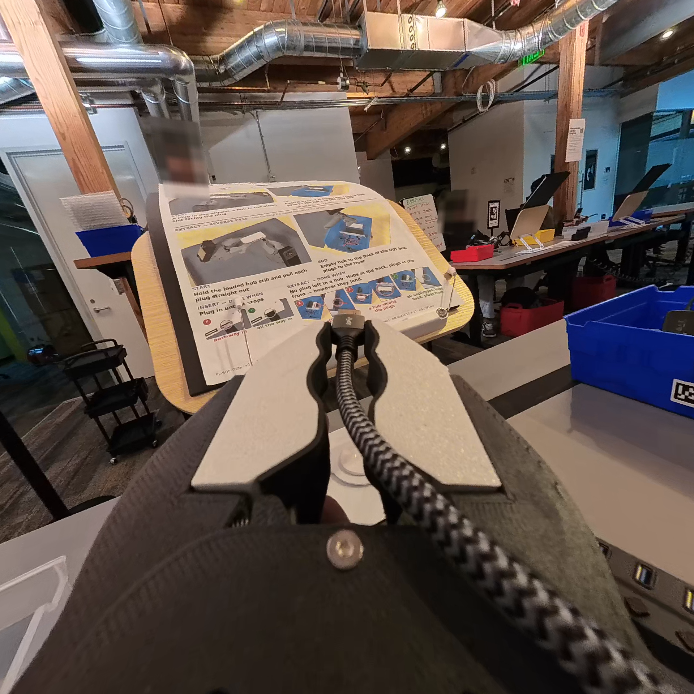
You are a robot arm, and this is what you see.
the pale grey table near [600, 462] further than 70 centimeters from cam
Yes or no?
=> no
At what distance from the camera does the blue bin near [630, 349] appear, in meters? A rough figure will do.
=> 0.36 meters
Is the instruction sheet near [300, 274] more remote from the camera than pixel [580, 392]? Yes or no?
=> no
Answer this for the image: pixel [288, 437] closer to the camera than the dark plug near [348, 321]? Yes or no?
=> yes
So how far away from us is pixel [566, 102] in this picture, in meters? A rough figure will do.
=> 3.38 meters
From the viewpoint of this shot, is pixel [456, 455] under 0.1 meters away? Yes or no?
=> yes
